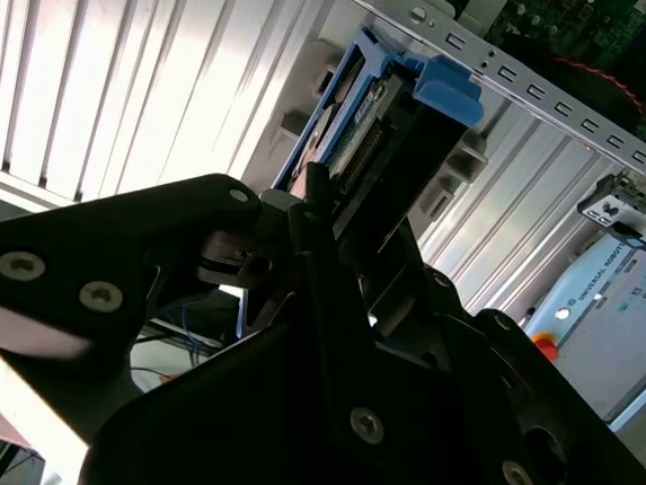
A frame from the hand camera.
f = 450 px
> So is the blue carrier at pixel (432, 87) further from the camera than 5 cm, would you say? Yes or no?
Yes.
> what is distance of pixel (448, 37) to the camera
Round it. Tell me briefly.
Looks like 25 cm.
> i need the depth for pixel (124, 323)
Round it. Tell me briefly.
About 7 cm from the camera.
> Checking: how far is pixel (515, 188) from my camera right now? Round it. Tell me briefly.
Approximately 48 cm.
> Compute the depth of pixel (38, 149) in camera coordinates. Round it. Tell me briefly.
Maybe 47 cm.
